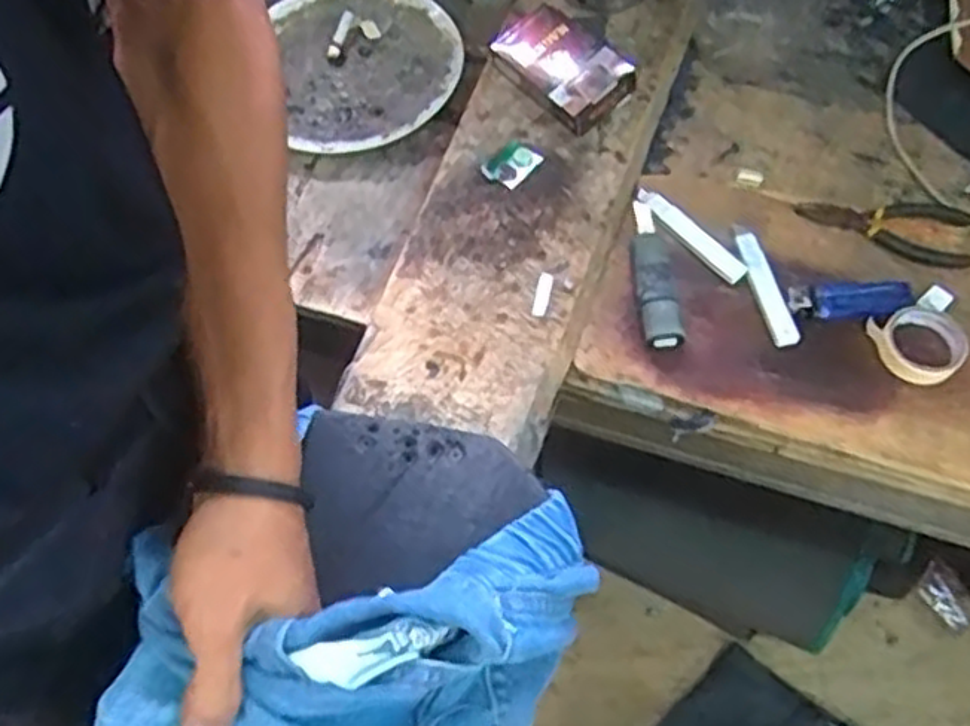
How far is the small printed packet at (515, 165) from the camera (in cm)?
64.3
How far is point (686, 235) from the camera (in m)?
0.622
